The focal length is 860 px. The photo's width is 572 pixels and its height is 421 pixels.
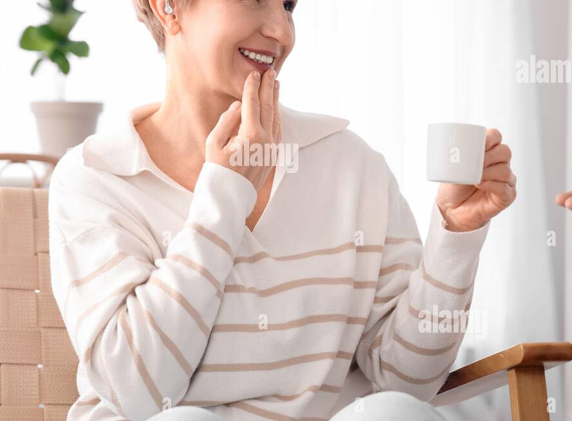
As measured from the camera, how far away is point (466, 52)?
3.01 m

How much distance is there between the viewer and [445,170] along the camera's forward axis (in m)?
1.11

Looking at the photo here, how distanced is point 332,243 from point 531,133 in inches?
73.6

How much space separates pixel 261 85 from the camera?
1.29 m

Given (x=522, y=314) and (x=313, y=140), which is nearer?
(x=313, y=140)

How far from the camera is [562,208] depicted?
3.06 m

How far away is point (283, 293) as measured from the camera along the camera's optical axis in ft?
4.21

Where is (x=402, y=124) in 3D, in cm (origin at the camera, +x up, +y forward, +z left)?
(29, 297, -40)

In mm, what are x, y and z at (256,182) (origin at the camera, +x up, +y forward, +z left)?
(41, 1273, 43)

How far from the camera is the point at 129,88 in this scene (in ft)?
9.14

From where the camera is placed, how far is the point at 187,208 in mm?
1308

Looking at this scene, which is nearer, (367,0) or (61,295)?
(61,295)

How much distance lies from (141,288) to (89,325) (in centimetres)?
8

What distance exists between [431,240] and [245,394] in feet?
1.14

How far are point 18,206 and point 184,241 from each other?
455mm

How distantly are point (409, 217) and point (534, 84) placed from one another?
1.80m

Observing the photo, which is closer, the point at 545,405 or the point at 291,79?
the point at 545,405

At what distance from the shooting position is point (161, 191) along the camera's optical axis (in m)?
1.31

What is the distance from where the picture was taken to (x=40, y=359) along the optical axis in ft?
4.76

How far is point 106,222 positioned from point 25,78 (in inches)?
63.7

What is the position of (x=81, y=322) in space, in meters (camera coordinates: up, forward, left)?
(-0.15, 1.18, 0.28)
